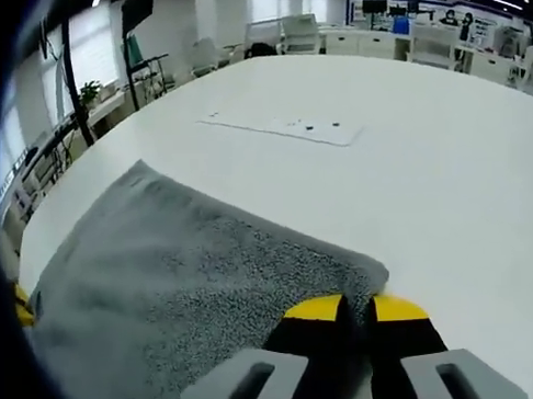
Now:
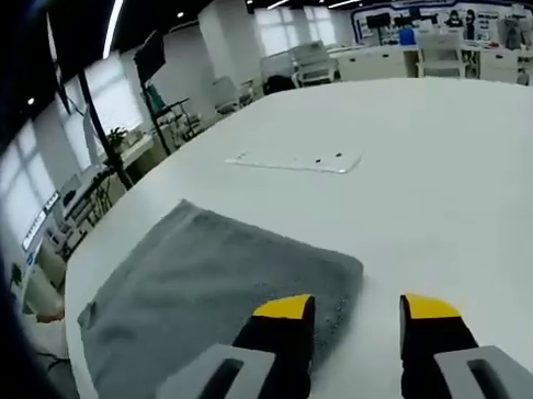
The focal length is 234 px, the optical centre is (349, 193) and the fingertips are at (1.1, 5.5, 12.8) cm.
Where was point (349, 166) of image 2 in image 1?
[348, 138]
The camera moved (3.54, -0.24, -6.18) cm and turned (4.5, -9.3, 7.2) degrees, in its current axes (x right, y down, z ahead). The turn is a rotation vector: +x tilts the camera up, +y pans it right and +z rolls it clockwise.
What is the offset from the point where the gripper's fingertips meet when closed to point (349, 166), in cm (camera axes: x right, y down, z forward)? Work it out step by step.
In image 1: (348, 138)
Lens distortion: small
With the camera's turn undone = (348, 138) rotated by (-4.5, 9.3, -7.2) degrees = (380, 155)
Shift in x = 380 - 349 = 31 px
Pixels from centre = 380 - 349 = 31 px
Depth = (focal length · move right - pixels from centre · move ahead) / shift = (234 · 3.54 - 31 · (-6.18)) / 31 = (828.36 - (-191.58)) / 31 = 1019.94 / 31 = 32.9 cm
Right of the camera = (x - centre x) · depth / focal length = (349 - 349) · 32.9 / 234 = 0.0 cm
Down from the camera = (y - centre y) · depth / focal length = (166 - 193) · 32.9 / 234 = -3.8 cm
From the fingertips = (right, down, depth) - fingertips = (0.0, -3.8, 32.9) - (1.1, 5.5, 12.8) = (-1.1, -9.3, 20.1) cm
Between the fingers? no
